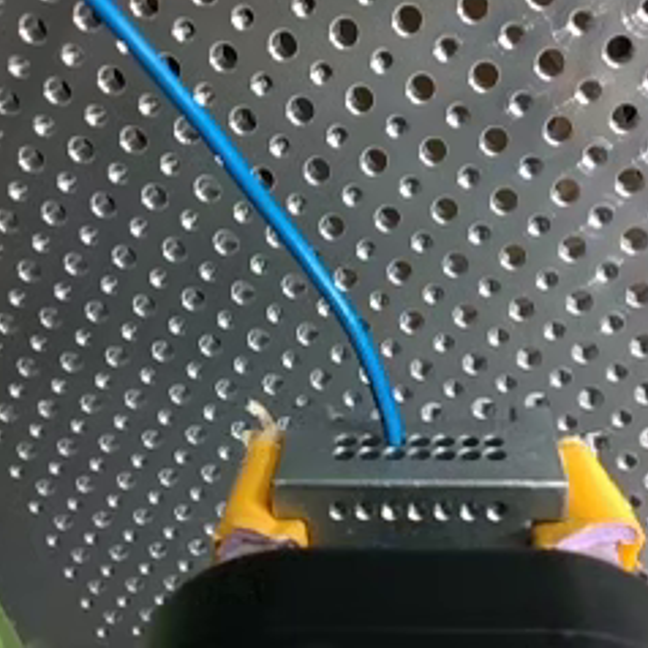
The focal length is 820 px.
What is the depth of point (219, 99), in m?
0.267
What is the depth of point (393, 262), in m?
0.287
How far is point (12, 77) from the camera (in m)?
0.273
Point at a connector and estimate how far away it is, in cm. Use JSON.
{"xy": [420, 491], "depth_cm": 12.3}
